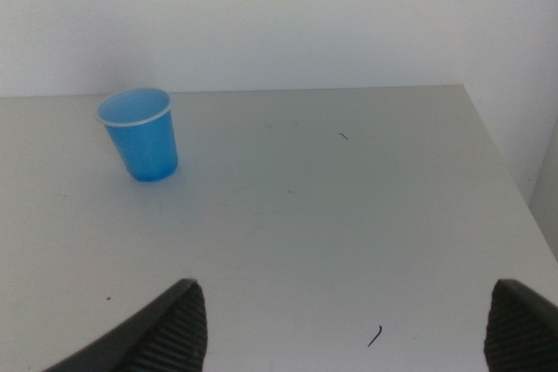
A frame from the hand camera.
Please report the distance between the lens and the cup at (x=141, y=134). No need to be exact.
It's roughly 45 centimetres from the lens.
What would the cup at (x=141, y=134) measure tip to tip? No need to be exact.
close to 9 centimetres
